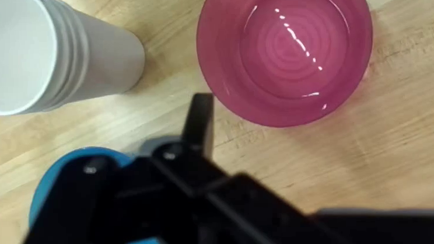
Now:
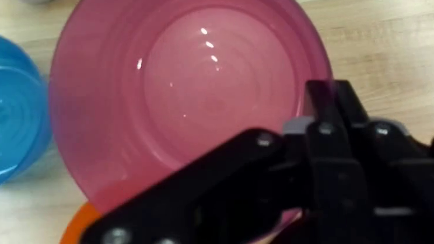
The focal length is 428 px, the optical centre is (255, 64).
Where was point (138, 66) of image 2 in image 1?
hidden
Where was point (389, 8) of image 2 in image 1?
out of view
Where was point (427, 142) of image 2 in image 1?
out of view
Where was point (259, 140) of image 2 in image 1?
on the gripper
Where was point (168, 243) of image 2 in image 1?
on the gripper
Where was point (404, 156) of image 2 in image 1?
on the gripper
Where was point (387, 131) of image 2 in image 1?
on the gripper
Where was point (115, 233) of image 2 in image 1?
on the gripper
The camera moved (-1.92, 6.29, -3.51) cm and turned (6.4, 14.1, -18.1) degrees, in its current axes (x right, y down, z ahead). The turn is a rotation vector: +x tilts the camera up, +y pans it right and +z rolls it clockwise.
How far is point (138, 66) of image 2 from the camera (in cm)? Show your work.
Same point in image 1: hidden, so can't triangulate
Depth by eye ≈ 20.4 cm
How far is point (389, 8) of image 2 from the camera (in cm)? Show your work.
Same point in image 1: out of view, so can't triangulate
Depth by eye ≈ 35.7 cm
